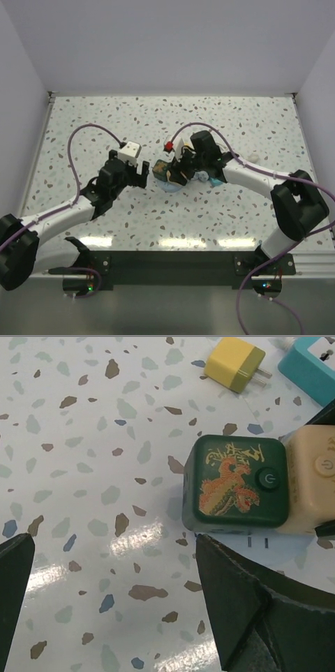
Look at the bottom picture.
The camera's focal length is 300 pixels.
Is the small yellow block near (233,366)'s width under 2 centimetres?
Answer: No.
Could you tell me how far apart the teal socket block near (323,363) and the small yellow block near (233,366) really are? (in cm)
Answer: 8.5 centimetres.
